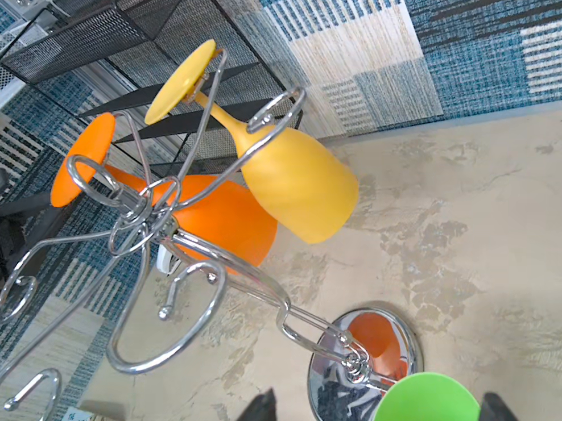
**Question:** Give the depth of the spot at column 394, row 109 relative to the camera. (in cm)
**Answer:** Roughly 65.7 centimetres

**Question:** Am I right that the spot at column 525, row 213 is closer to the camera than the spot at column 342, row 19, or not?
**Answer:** Yes

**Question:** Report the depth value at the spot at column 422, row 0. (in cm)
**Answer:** Roughly 49.2 centimetres

